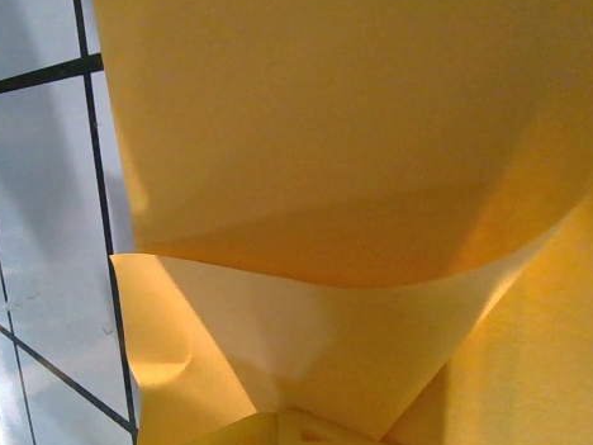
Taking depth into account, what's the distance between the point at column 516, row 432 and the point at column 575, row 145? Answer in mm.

around 35 millimeters

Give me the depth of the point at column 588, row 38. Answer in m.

around 0.051 meters

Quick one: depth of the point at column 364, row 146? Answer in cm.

around 7.0 centimeters

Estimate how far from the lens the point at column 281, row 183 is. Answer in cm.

around 8.1 centimeters

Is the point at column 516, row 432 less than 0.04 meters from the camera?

no

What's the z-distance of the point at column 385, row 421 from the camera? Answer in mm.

around 76 millimeters

